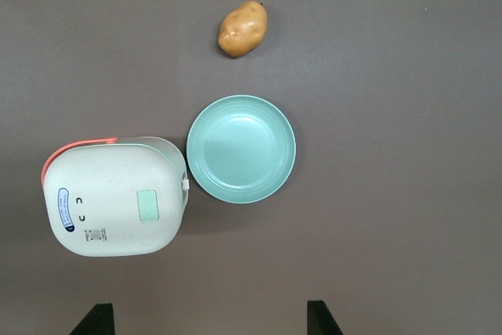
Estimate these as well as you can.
For the pale green rectangular button, what's the left/right correction for the gripper? -> 0.110m left.
How far forward must the end effector still travel before its fingertips draw level with the pale green rectangular button? -> 0.296m.
